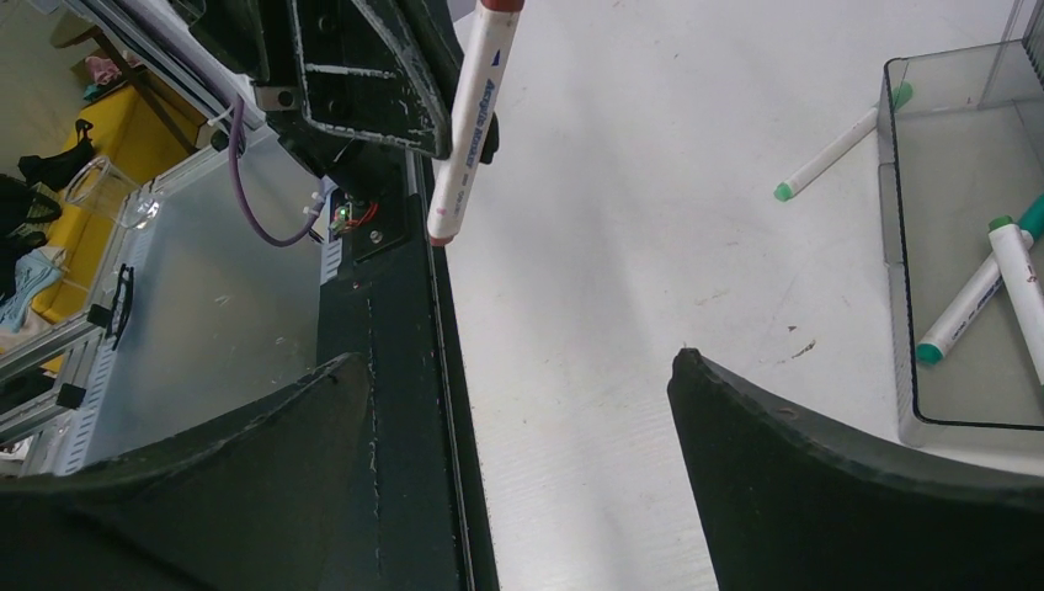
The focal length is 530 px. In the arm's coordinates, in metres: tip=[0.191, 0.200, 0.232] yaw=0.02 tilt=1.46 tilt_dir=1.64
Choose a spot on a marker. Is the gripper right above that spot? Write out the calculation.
Marker: pixel (462, 153)
Spot straight below the gripper: (671, 509)
Error right in the picture ≈ -0.013 m
Error up in the picture ≈ 0.073 m
Picture right, in the arm's axes = (cos(yaw), sin(yaw)) = (cos(0.02), sin(0.02)) = (1.000, 0.020)
Picture up, in the arm's axes = (-sin(yaw), cos(yaw)) = (-0.020, 1.000)
Move = error right × picture right + error up × picture up = -0.013 × (1.000, 0.020) + 0.073 × (-0.020, 1.000) = (-0.014, 0.073) m
Target = tip + move = (0.191, 0.200) + (-0.014, 0.073) = (0.177, 0.273) m
Distance to move = √((-0.014)² + 0.073²) = 0.074 m
Lined up (within 0.02 m)? 0.074 ≥ 0.02, so no
